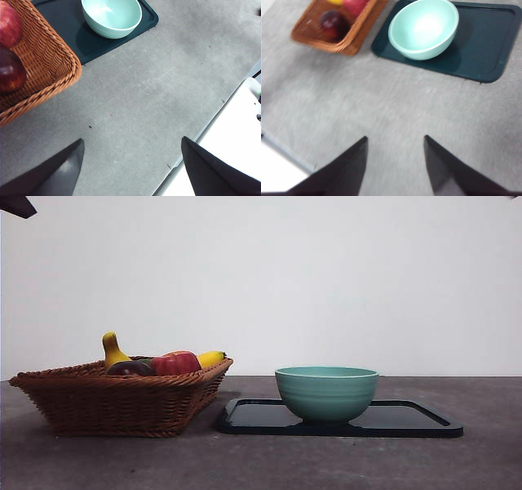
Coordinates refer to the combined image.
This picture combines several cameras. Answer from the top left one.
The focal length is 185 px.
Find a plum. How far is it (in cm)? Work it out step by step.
Location: (10, 71)
Edge pixels: (13, 52), (13, 91)
Span in the image = 91 - 52 = 39 px
Real span ≈ 5.7 cm
Distance from the camera = focal length × real span / span in the image = 185 × 5.7 / 39 = 27.0 cm
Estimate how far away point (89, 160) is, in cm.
29.8
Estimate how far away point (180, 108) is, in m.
0.40
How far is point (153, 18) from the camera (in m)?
0.47
